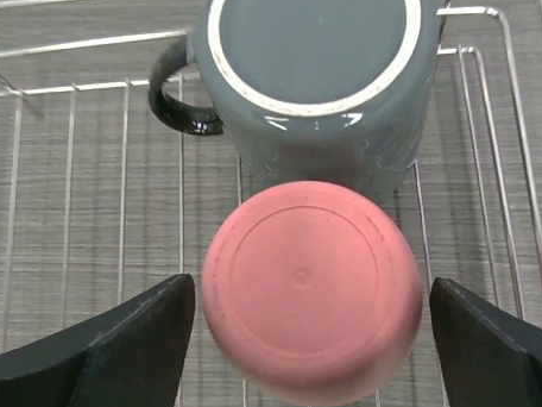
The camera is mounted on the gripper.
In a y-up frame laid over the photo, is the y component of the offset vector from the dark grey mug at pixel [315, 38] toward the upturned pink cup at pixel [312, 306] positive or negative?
Negative.
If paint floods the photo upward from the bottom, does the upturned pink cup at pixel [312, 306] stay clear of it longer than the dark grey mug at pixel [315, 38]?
No.
